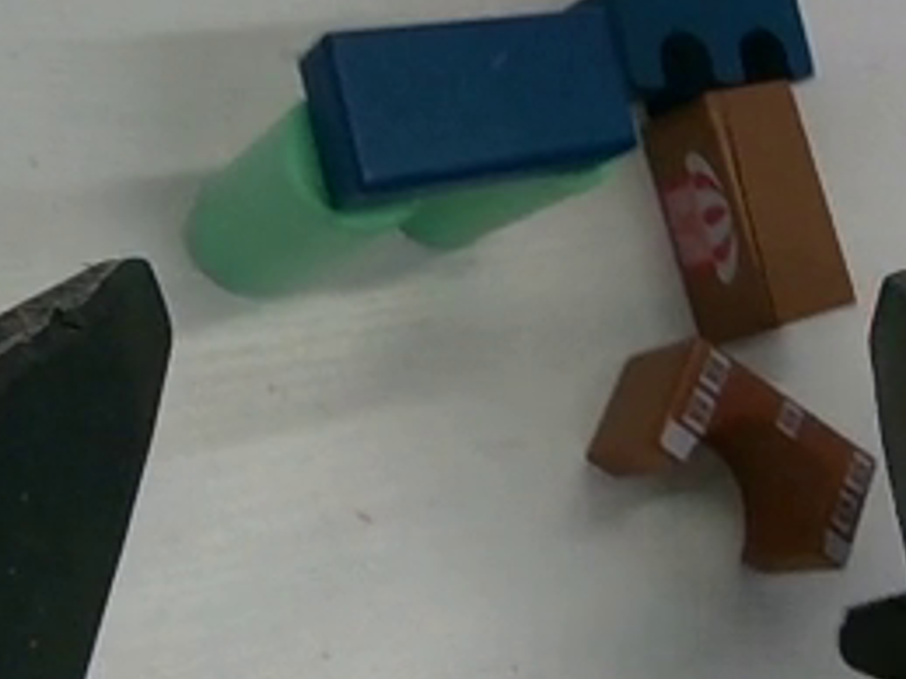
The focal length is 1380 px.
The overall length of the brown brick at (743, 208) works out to 59 mm.
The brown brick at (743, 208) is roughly 41 mm across.
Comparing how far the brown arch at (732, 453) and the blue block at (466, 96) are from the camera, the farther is the brown arch.
